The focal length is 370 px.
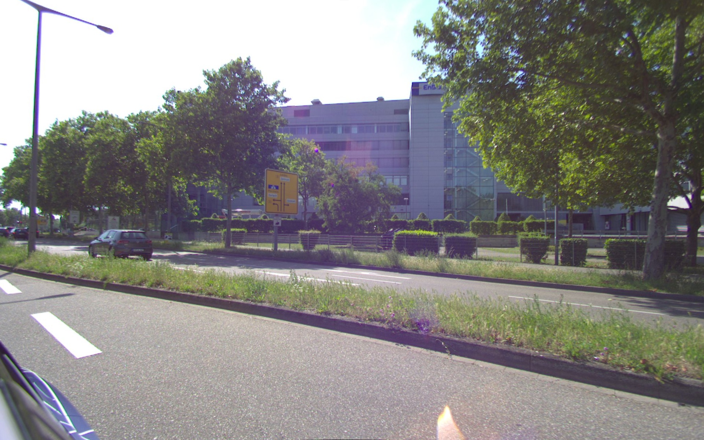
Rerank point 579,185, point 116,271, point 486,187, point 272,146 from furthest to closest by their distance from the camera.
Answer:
point 486,187, point 272,146, point 579,185, point 116,271

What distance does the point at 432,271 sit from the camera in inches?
540

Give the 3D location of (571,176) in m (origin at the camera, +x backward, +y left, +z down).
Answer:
(-18.29, -11.22, -2.06)

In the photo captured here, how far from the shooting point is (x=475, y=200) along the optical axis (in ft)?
239

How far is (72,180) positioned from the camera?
46.1 metres

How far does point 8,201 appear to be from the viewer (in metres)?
63.6

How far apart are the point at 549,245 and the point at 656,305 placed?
41.5 feet

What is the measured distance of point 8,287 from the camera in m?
9.04

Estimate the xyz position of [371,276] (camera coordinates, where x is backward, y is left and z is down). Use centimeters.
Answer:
(-1318, -90, 201)

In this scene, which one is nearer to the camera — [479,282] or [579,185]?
[479,282]

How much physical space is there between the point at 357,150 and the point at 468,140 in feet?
207

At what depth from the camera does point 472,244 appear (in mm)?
22450

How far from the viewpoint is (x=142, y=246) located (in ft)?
54.3

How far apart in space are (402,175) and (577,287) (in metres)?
67.3

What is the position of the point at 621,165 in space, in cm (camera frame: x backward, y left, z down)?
(-1907, -1434, -272)

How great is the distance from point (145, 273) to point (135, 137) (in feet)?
107

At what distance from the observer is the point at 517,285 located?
11.4 m

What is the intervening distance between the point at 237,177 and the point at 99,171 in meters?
17.1

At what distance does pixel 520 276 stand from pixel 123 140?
35.9m

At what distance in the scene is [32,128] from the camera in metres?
14.3

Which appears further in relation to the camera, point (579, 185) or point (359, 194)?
point (359, 194)

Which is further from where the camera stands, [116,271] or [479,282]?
[479,282]

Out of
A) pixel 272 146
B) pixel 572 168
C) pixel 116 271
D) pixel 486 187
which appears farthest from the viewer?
pixel 486 187
